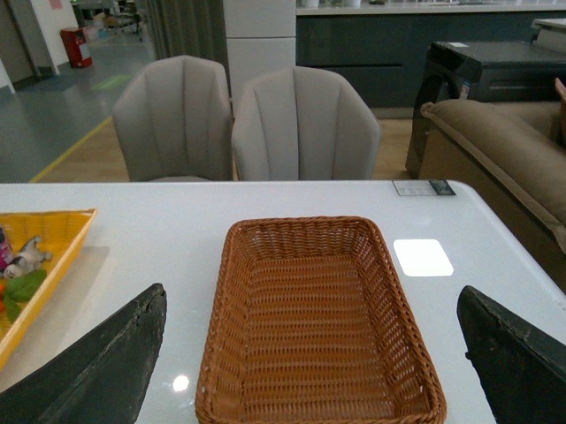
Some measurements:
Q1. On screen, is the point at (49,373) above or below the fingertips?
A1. below

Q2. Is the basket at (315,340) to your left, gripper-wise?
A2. no

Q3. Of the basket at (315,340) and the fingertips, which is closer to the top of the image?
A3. the fingertips

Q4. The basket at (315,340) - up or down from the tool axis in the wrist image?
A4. down

